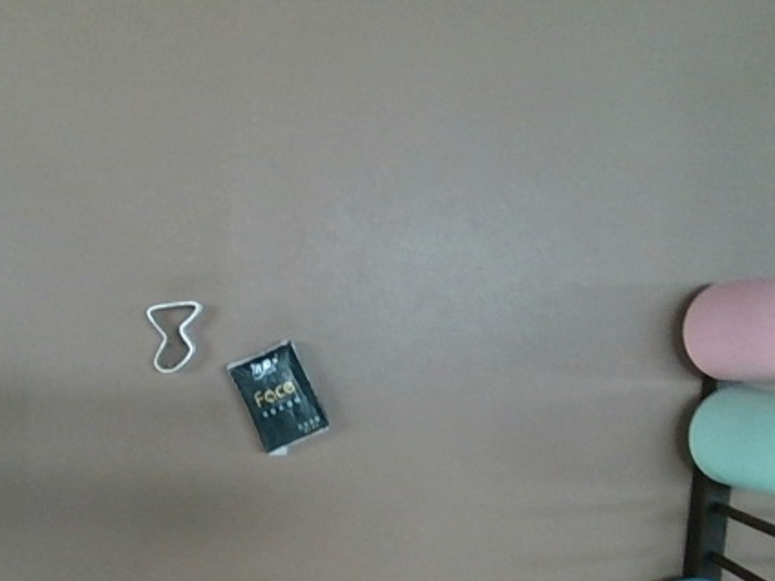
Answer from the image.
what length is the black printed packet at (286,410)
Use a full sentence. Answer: The true length of the black printed packet at (286,410), not its pixel size, is 7.2 centimetres.
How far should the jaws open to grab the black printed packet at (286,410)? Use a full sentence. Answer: To grasp the black printed packet at (286,410), the gripper must open about 5.1 centimetres.
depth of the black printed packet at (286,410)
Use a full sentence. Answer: The black printed packet at (286,410) sits 53.4 centimetres from the camera.
